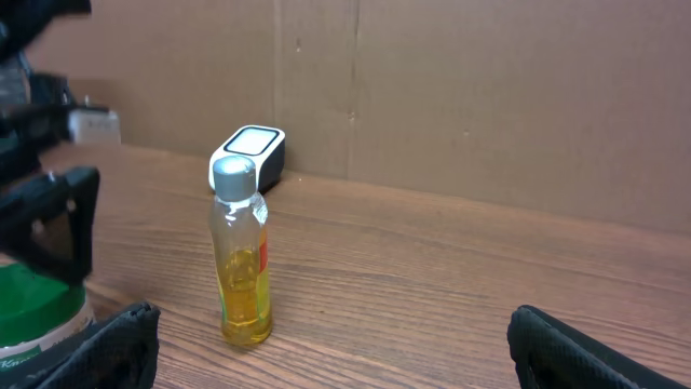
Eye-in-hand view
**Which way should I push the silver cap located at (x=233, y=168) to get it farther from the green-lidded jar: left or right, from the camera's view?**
right

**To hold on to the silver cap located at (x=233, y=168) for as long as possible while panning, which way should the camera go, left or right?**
left

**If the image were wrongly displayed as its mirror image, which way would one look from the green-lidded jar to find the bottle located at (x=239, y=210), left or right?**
left

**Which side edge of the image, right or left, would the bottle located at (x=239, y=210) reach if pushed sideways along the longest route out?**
right

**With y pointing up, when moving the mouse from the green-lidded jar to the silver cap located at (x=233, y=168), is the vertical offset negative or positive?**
positive

